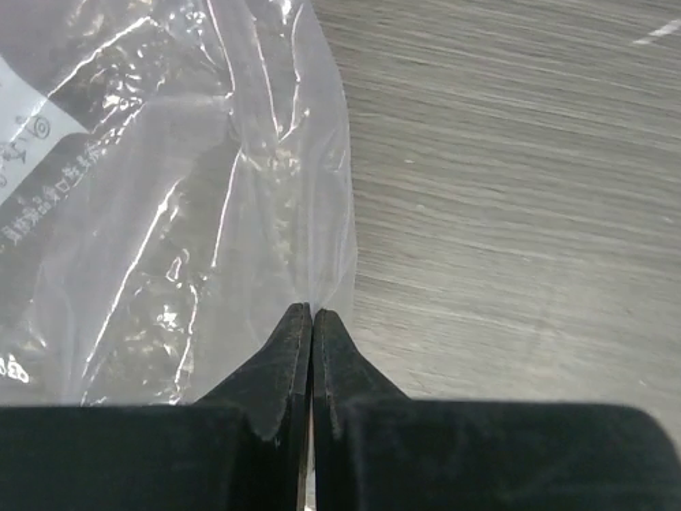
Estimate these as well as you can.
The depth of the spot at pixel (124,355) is 10.6 in.
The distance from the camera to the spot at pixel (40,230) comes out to 10.3 in.
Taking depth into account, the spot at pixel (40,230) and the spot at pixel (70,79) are 3.0 in apart.
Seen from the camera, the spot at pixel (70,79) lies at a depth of 9.8 in.
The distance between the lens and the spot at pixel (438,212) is 10.3 in.
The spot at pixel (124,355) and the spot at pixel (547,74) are 9.8 in apart.
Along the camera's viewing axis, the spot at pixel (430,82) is 9.9 in out.
